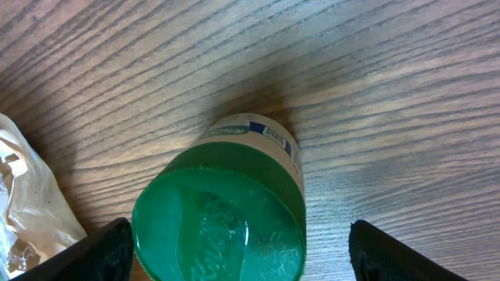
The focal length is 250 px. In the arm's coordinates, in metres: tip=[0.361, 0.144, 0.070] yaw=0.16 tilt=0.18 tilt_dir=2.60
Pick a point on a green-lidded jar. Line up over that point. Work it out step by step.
Green-lidded jar: at (219, 214)
Spot straight below the gripper: (247, 232)
Gap right in the image ≈ -0.008 m
Gap up in the image ≈ 0.011 m
Image right, in the arm's axes = (cos(yaw), sin(yaw)) = (cos(0.16), sin(0.16)) = (0.987, 0.159)
Image up, in the arm's axes = (-sin(yaw), cos(yaw)) = (-0.159, 0.987)
Move = gap right × image right + gap up × image up = -0.008 × (0.987, 0.159) + 0.011 × (-0.159, 0.987) = (-0.010, 0.010) m
Target = tip + move = (0.361, 0.144) + (-0.010, 0.010) = (0.351, 0.154) m
Length of the move = √((-0.010)² + 0.010²) = 0.014 m
Lined up before the move (within 0.02 m)? 0.014 < 0.02, so yes
